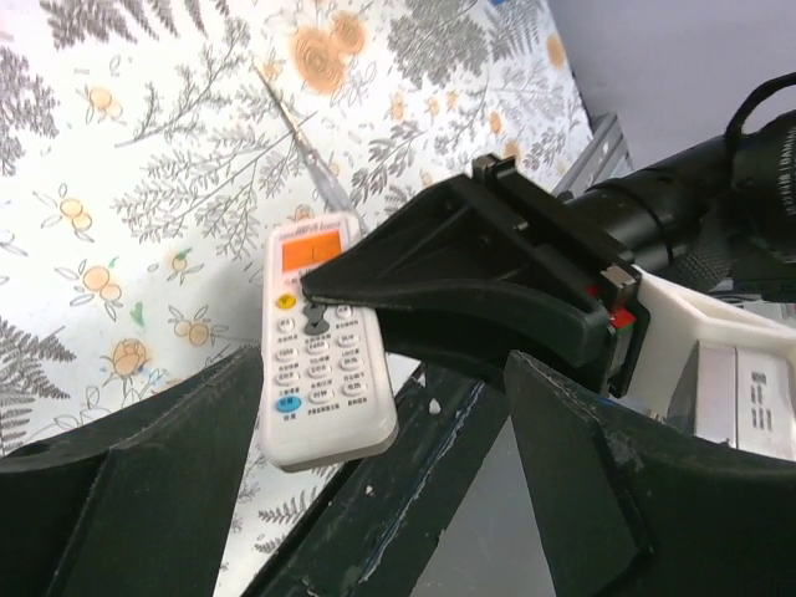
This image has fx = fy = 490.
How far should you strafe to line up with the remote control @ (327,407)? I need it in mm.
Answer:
20 mm left
